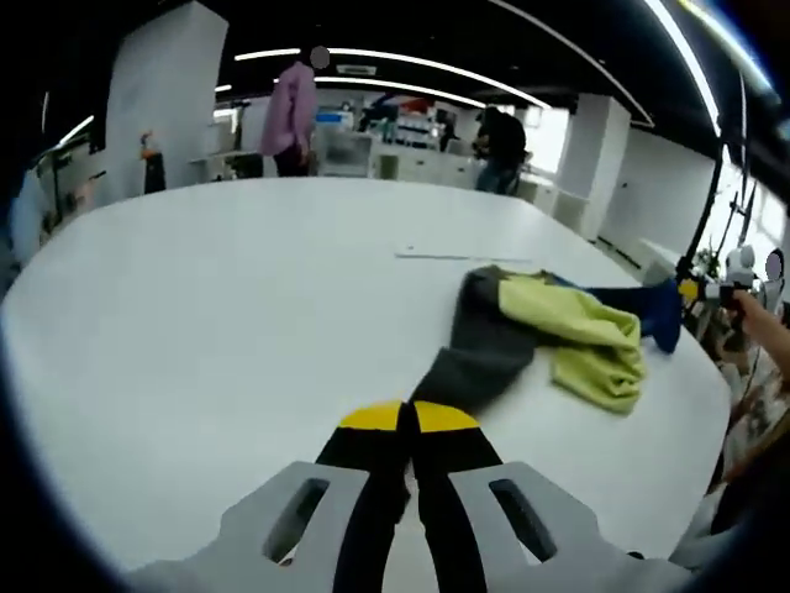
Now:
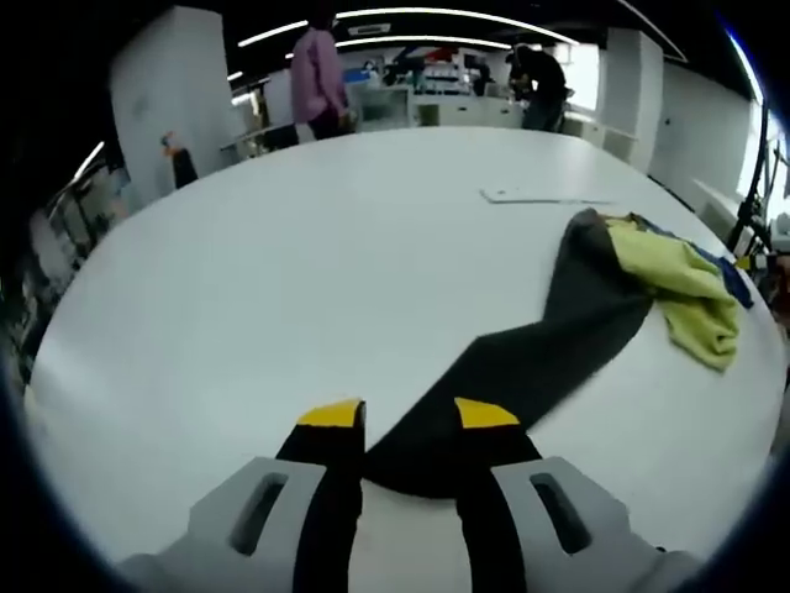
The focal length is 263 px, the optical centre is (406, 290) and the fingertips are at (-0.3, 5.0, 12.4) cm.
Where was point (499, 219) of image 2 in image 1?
[404, 272]
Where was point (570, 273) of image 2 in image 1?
[466, 322]
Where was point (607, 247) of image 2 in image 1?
[493, 298]
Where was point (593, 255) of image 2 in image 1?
[483, 305]
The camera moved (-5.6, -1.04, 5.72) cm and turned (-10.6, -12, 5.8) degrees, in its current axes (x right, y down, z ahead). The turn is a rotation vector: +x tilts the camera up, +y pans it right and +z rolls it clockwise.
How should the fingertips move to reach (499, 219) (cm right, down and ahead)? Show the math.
Match in image 1: (404, 272)
Lens distortion: too large to triangulate
Depth ≈ 31.3 cm
Right of the camera ≈ 11.9 cm
Down from the camera ≈ -9.1 cm
Offset = (right, down, depth) − fingertips = (11.9, -9.1, 31.3) − (-0.3, 5.0, 12.4) = (12.2, -14.1, 18.9) cm
Is that point where the fingertips would close? no
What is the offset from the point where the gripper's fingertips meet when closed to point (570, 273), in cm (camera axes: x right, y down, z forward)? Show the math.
Match in image 1: (466, 322)
Lens distortion: too large to triangulate
Depth ≈ 22.5 cm
Right of the camera ≈ 16.4 cm
Down from the camera ≈ -1.7 cm
Offset = (right, down, depth) − fingertips = (16.4, -1.7, 22.5) − (-0.3, 5.0, 12.4) = (16.7, -6.7, 10.1) cm
Is that point where the fingertips would close? no
